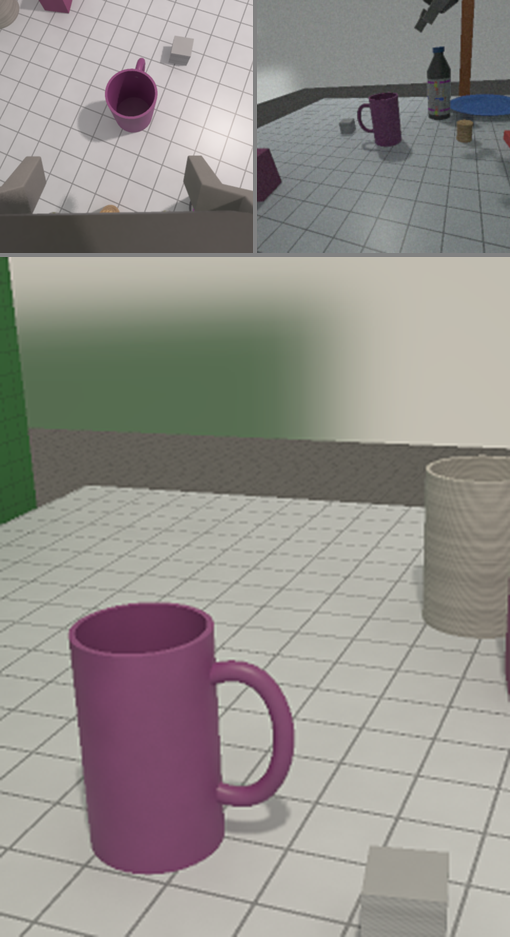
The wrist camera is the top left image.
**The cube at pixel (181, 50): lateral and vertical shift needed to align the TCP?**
right: 10.5 centimetres, then up: 2.8 centimetres

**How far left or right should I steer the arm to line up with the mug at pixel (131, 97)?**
right: 2.2 centimetres

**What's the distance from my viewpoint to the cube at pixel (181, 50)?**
about 35.1 centimetres

